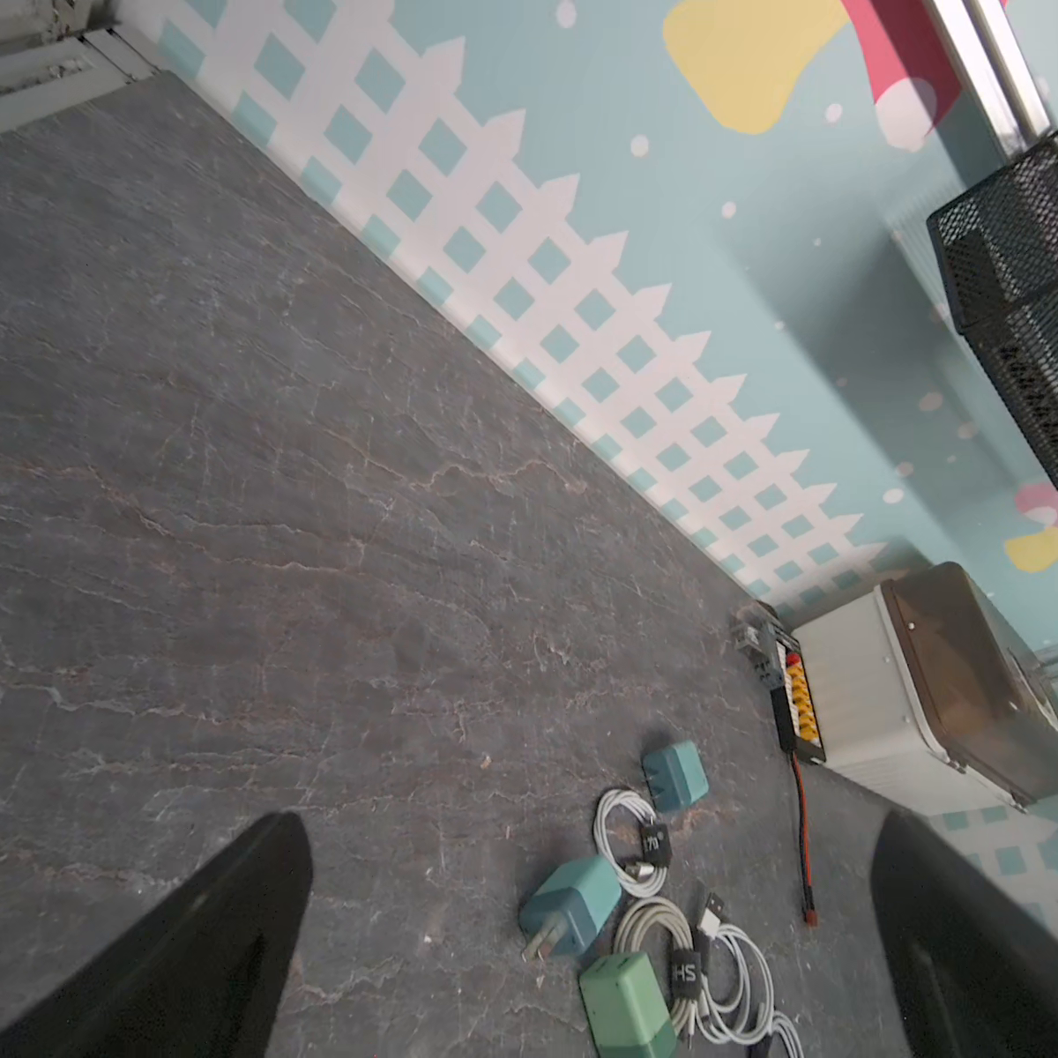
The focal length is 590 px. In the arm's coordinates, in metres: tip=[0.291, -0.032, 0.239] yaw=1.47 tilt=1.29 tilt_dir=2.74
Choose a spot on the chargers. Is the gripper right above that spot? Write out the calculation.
Chargers: at (572, 900)
Going straight down, the gripper lands at: (137, 959)
Error right in the picture ≈ 0.184 m
Error up in the picture ≈ 0.032 m
Picture right, in the arm's axes = (cos(yaw), sin(yaw)) = (cos(1.47), sin(1.47)) = (0.101, 0.995)
Picture up, in the arm's axes = (-sin(yaw), cos(yaw)) = (-0.995, 0.101)
Move = error right * picture right + error up * picture up = 0.184 * (0.101, 0.995) + 0.032 * (-0.995, 0.101) = (-0.013, 0.186) m
Goal = tip + move = (0.291, -0.032) + (-0.013, 0.186) = (0.278, 0.154) m
Length of the move = sqrt((-0.013)^2 + 0.186^2) = 0.186 m
Lined up (within 0.02 m)? 0.186 >= 0.02, so no
